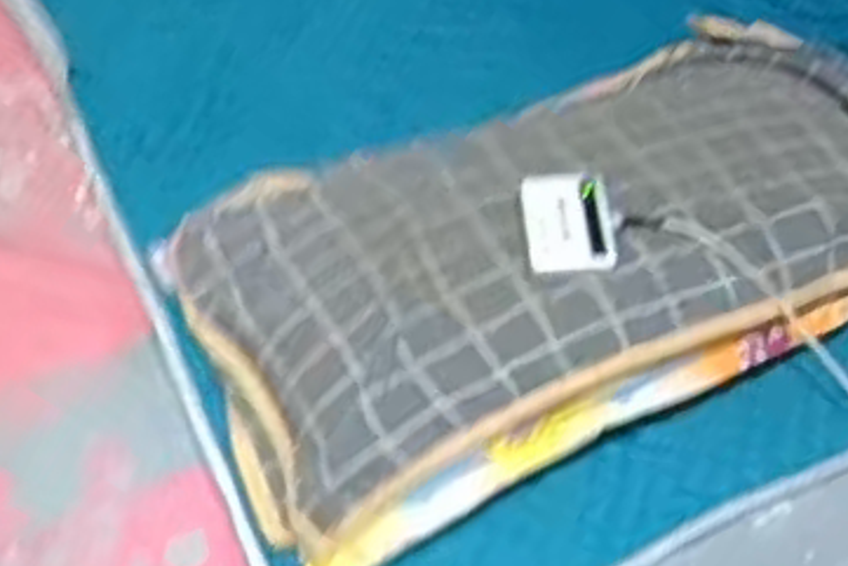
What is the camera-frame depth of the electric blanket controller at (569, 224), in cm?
102.6
